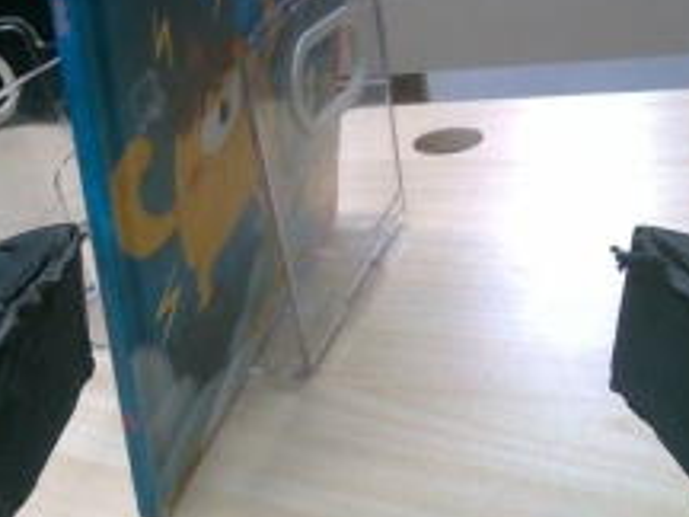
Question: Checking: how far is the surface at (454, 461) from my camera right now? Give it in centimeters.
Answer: 25.2 centimeters

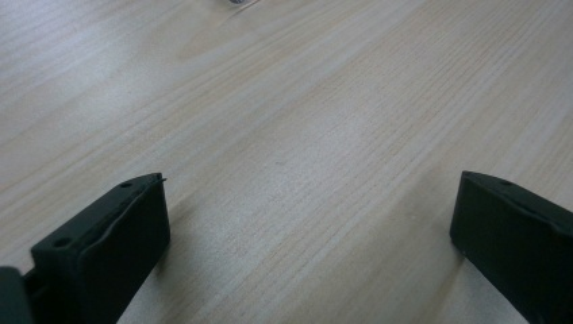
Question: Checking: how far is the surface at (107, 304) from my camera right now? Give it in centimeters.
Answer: 6.1 centimeters

